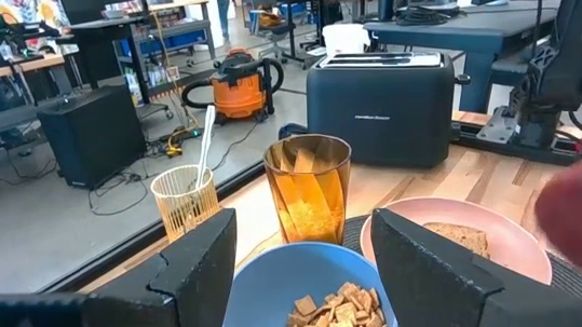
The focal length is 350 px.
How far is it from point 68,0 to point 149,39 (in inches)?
34.14

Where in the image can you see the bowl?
(309, 310)

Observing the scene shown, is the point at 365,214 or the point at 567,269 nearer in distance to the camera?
the point at 567,269

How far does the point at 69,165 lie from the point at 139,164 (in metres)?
0.50

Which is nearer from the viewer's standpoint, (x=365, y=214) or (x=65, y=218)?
(x=365, y=214)

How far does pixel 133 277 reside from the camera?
63 mm

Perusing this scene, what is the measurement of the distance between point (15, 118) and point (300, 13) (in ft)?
13.46

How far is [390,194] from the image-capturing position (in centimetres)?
56.4

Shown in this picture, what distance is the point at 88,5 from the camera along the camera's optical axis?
9.325 ft

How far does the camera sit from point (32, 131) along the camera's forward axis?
110.52 inches

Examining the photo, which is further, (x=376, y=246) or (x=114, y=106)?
(x=114, y=106)

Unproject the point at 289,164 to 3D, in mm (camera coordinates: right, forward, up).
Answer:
(-2, 401, -1)

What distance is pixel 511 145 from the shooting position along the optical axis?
2.072ft

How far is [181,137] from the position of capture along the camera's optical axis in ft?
10.09

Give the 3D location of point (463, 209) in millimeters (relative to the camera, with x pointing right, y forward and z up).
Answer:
(232, 481, -63)

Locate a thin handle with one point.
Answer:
(204, 141)

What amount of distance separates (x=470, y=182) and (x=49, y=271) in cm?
198.5

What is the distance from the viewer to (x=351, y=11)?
5.26m

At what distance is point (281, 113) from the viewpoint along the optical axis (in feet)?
11.10
